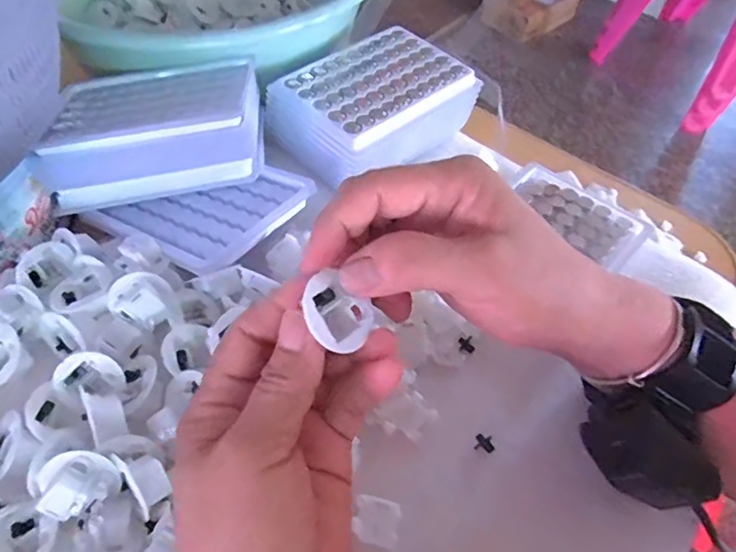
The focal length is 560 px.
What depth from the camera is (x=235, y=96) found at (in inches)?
13.62

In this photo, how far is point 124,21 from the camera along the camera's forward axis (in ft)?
1.631

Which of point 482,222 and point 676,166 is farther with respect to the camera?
point 676,166

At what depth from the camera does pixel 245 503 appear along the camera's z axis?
0.588 ft

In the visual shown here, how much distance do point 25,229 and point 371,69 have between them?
248mm

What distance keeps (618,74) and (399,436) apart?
1.647 m

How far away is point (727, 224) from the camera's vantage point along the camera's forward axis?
1436 millimetres

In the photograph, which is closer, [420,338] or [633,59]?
[420,338]

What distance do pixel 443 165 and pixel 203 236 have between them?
0.166m

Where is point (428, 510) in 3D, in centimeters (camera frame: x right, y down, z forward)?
(2.9, 11.2, 26.9)

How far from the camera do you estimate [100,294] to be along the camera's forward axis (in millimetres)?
300

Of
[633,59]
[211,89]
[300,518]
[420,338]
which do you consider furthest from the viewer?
[633,59]

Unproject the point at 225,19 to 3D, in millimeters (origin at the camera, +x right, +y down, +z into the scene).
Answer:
(-124, -223, 491)

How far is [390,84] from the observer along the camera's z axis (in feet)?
1.298

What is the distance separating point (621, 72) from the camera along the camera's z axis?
1.631 meters

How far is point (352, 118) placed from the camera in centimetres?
37.0

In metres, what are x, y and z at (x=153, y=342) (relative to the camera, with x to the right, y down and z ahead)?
(-0.115, 0.036, 0.304)

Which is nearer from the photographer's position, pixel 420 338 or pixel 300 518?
pixel 300 518

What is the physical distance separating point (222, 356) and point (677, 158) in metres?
1.543

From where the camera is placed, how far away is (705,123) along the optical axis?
5.042 ft

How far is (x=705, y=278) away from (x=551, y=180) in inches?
4.55

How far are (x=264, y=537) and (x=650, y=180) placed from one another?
1.553 meters

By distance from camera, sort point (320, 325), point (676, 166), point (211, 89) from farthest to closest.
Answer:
point (676, 166) → point (211, 89) → point (320, 325)
